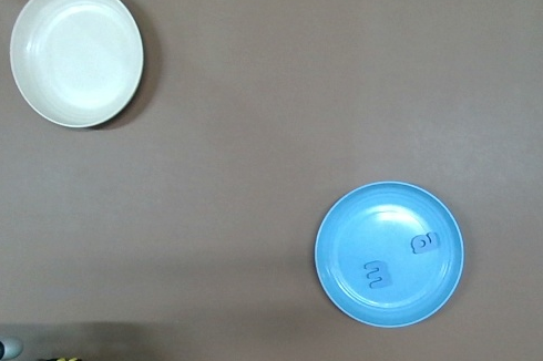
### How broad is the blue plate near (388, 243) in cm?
19.8 cm

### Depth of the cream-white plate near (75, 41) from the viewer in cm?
61.4 cm

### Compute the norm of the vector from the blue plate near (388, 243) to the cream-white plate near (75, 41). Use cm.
53.5 cm

